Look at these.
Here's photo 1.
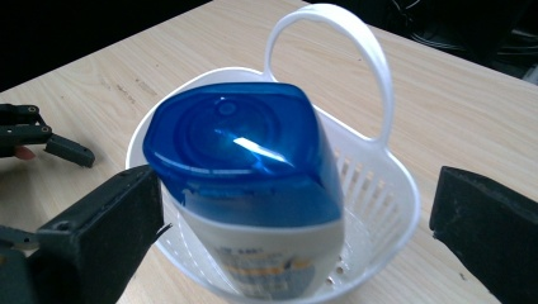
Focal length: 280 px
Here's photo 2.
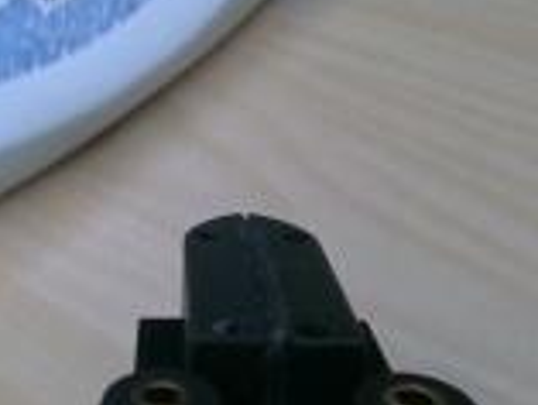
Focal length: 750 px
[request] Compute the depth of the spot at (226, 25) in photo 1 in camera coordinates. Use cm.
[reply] 44.3 cm.
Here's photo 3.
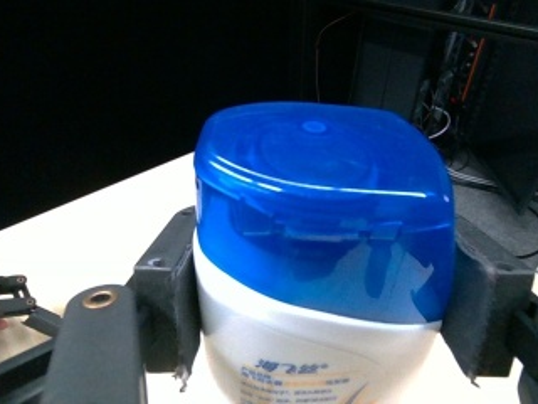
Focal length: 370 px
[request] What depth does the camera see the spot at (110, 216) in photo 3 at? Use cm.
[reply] 48.6 cm.
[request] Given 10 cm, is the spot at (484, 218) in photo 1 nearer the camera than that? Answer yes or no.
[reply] Yes.
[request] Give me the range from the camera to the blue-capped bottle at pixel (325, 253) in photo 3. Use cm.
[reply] 6.3 cm.
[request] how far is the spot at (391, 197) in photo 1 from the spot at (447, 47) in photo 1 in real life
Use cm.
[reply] 181.7 cm.
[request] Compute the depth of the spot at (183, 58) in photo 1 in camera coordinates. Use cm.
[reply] 39.1 cm.
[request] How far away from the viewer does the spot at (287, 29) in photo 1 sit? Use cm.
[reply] 42.7 cm.
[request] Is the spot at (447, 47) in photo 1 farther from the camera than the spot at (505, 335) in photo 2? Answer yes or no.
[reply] Yes.
